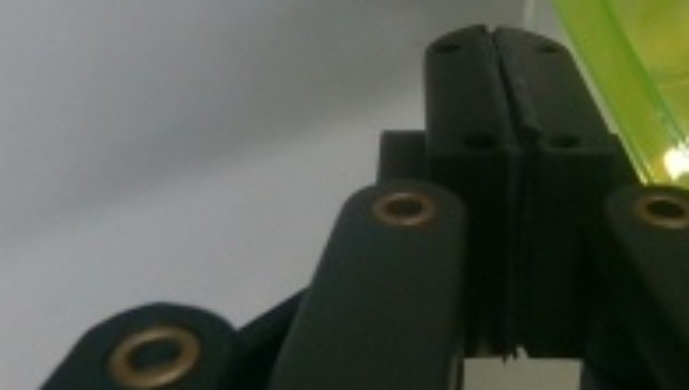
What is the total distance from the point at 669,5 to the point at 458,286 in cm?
12.7

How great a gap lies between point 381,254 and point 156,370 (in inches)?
0.86

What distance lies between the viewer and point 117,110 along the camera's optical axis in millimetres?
162

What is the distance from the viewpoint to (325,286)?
0.228 ft

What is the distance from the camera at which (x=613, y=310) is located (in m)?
0.076

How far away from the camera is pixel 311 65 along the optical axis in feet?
0.548

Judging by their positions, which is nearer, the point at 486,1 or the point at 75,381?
the point at 75,381

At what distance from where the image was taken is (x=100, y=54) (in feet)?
0.552

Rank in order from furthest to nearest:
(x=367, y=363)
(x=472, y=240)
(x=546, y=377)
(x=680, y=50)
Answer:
(x=680, y=50) > (x=546, y=377) > (x=472, y=240) > (x=367, y=363)

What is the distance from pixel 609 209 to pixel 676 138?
0.197ft

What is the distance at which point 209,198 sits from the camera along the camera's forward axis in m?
0.154

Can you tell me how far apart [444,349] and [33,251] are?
0.110m

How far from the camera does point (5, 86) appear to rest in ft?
0.542

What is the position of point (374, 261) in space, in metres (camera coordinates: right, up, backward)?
(0.003, -0.006, -0.072)

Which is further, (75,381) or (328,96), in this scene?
(328,96)

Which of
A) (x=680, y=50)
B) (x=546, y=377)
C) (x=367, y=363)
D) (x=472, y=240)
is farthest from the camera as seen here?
(x=680, y=50)

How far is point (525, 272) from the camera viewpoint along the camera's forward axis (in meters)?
0.086

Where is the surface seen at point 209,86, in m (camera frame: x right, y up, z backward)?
(-0.028, 0.023, -0.165)

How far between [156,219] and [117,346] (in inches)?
3.47

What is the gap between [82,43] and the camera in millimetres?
169

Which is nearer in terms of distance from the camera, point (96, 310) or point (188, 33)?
point (96, 310)

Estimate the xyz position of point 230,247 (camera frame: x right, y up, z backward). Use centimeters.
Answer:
(-2.1, -1.0, -15.0)

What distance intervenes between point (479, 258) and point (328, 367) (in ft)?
0.102
